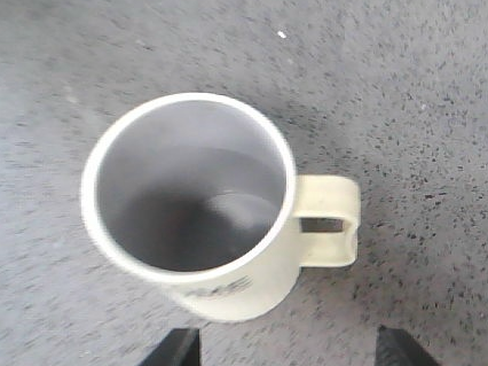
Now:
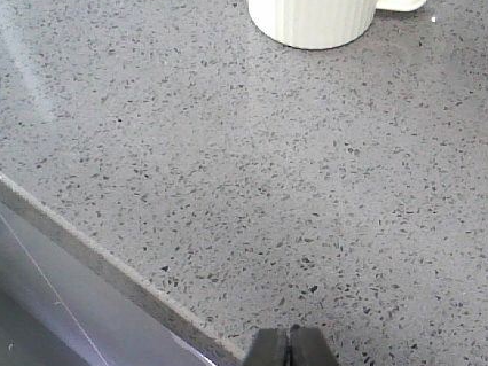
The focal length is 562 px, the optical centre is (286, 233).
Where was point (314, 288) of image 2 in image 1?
out of view
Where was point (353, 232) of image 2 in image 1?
out of view
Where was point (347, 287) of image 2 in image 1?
out of view
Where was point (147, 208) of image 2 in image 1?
out of view
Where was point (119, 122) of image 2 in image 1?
out of view
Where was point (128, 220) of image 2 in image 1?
out of view
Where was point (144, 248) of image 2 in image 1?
out of view
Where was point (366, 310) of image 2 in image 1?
out of view
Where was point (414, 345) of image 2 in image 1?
out of view
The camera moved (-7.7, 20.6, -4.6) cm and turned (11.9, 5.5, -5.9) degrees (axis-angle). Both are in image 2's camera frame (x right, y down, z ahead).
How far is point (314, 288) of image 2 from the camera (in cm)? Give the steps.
In image 1: out of view, so can't triangulate
Depth ≈ 24.3 cm
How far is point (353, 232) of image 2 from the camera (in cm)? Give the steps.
In image 1: out of view, so can't triangulate
Depth ≈ 25.9 cm
